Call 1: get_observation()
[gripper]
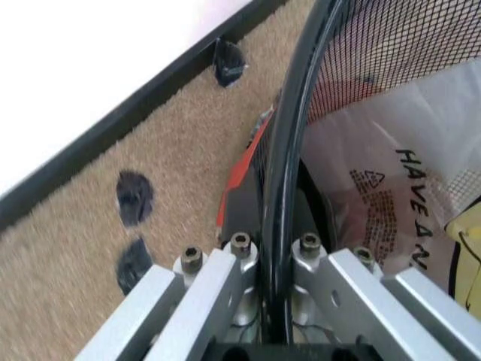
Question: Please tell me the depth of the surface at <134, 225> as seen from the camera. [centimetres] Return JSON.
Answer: {"value_cm": 34.3}

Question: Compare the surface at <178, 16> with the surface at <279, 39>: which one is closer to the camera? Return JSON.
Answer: {"value": "surface at <178, 16>"}

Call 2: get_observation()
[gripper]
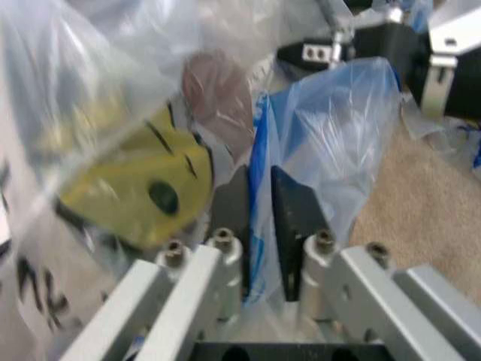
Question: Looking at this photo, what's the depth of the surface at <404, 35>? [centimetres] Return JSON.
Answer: {"value_cm": 17.6}

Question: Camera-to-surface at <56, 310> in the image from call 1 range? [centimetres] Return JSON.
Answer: {"value_cm": 31.8}

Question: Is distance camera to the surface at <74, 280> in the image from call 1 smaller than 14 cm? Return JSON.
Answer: {"value": false}

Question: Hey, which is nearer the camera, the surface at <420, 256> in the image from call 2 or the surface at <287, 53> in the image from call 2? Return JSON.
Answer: {"value": "surface at <287, 53> in the image from call 2"}

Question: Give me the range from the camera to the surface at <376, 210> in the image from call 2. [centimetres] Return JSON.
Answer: {"value_cm": 63.2}

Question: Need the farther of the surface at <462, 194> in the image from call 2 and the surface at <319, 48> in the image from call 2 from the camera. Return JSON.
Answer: {"value": "surface at <462, 194> in the image from call 2"}

